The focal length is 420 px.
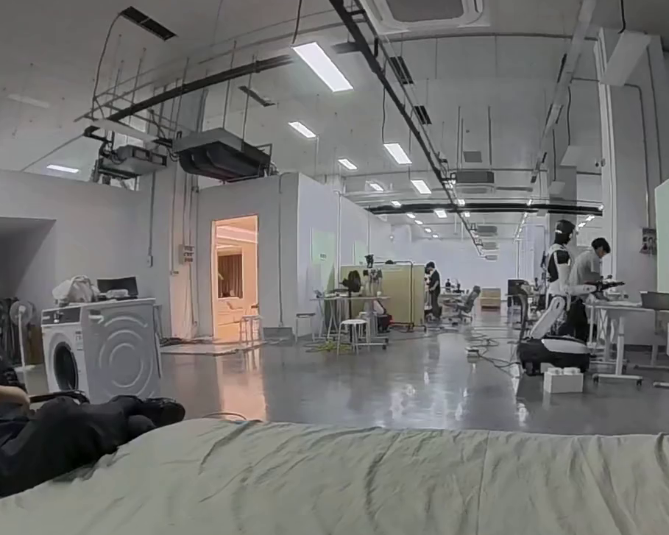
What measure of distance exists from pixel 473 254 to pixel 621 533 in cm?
711.2

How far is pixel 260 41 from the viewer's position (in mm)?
5564

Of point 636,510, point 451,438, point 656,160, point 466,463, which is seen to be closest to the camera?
point 636,510

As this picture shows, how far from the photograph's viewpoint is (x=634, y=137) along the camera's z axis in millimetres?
4909

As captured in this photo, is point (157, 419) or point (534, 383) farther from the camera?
point (534, 383)

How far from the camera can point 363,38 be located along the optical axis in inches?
171.69

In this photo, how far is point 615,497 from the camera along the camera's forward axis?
0.51m

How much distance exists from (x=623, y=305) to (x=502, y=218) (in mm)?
3851

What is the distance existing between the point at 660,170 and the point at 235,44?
247.08 inches

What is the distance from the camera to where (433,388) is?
353.8 centimetres

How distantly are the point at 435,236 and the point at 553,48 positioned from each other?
3860 mm

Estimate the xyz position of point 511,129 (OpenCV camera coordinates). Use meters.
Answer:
(3.017, -2.654, 7.049)

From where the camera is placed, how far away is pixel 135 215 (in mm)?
7374

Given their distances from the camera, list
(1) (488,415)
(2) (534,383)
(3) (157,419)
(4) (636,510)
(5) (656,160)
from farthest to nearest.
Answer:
(5) (656,160), (2) (534,383), (1) (488,415), (3) (157,419), (4) (636,510)

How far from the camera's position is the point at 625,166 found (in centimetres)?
493.8

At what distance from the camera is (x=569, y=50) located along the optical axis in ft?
16.11

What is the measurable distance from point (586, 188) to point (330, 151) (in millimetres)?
4783

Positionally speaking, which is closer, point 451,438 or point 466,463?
point 466,463

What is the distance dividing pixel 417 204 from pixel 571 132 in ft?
9.92

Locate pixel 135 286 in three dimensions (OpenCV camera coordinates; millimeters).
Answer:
(-3452, 158, 6905)

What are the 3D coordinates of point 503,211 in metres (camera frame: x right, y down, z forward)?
(2.852, -1.065, 6.896)

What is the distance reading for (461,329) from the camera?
6679mm

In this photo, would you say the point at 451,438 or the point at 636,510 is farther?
the point at 451,438
